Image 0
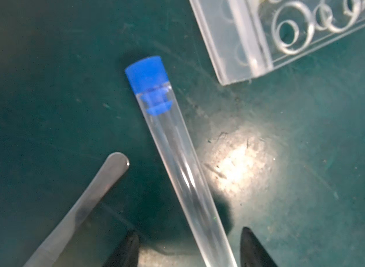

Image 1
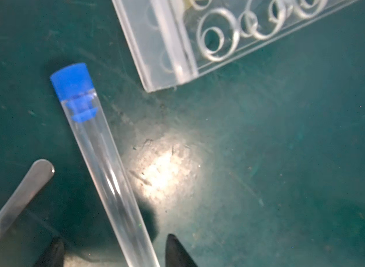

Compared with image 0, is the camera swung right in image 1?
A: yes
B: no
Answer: A
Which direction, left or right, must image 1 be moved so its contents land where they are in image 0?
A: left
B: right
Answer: B
